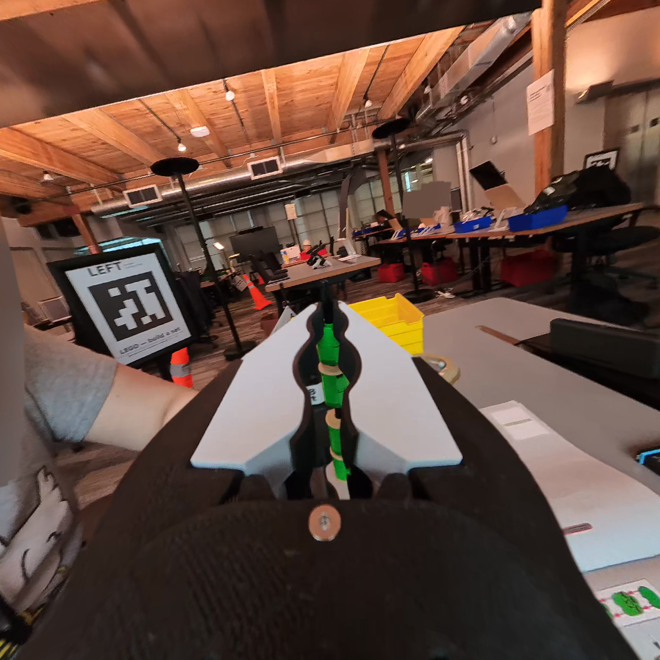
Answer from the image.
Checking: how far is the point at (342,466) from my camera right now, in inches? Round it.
It's 7 inches away.
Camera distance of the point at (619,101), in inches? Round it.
Somewhere near 185 inches.
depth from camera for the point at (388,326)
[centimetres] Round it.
Somewhere near 50 centimetres.
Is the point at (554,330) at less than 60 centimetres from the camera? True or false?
True
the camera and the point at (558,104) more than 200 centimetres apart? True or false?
True
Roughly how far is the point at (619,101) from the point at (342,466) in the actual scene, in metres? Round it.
Close to 7.76 metres.
